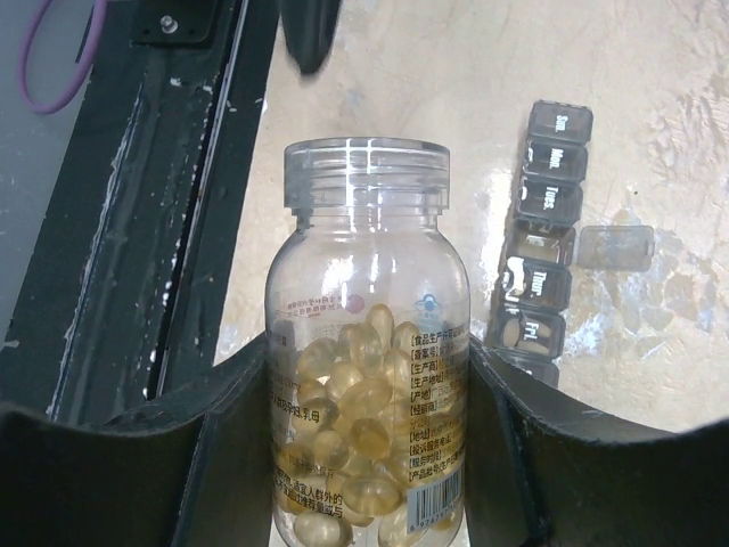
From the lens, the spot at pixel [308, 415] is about 10 cm away.
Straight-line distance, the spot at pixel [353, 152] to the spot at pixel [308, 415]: 6 cm.
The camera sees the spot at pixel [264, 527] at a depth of 11 cm.
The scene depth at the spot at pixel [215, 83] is 36 cm.
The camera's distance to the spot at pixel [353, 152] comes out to 9 cm.
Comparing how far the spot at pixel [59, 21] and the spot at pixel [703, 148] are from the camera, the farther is the spot at pixel [59, 21].
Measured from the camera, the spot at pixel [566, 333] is 28 cm away.
